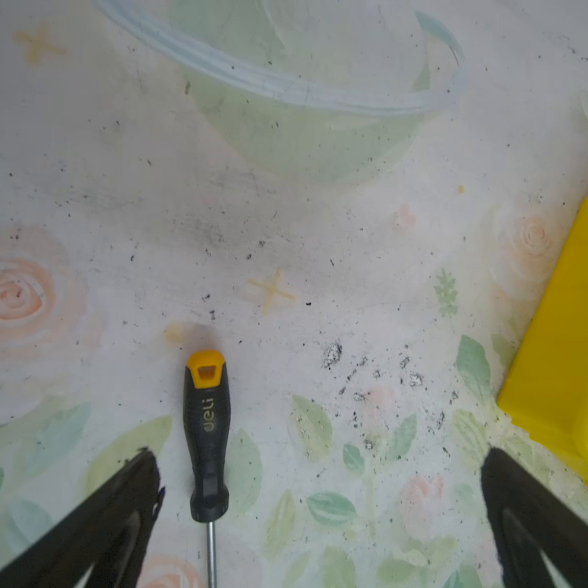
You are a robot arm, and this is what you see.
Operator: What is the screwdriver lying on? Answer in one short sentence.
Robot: The screwdriver is lying on a surface with a floral pattern.
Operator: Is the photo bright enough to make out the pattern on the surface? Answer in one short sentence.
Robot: Yes, the photo is bright enough to see the printed flowers and leaves.
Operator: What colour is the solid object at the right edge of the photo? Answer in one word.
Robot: Yellow
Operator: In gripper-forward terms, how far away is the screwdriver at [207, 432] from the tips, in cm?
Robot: 6.9 centimetres.
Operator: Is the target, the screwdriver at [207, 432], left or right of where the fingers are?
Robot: Left.
